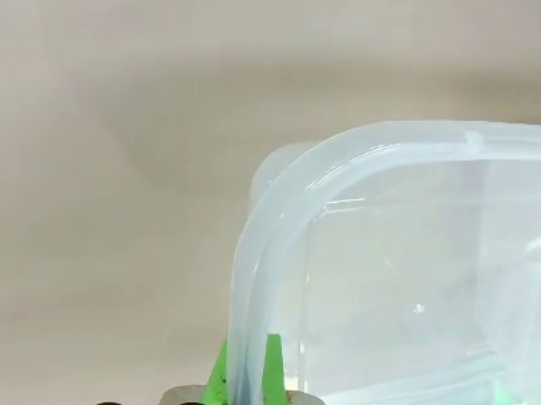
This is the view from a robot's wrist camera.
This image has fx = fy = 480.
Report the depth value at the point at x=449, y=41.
34.0 centimeters
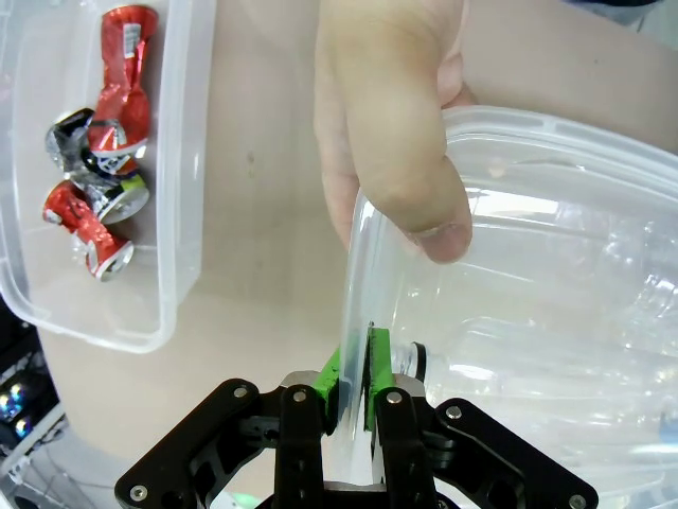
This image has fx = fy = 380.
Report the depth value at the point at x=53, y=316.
27.6 centimeters
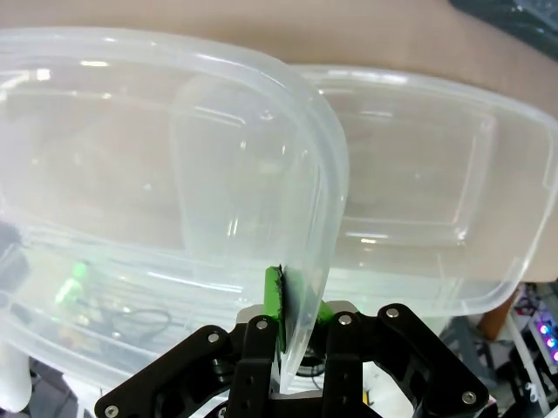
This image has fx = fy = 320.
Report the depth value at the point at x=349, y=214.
35.0 centimeters
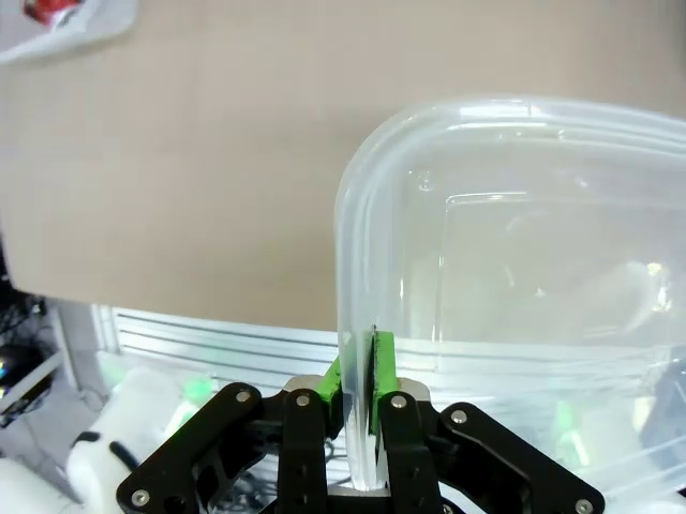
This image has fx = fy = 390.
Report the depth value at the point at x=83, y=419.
170.0 centimeters
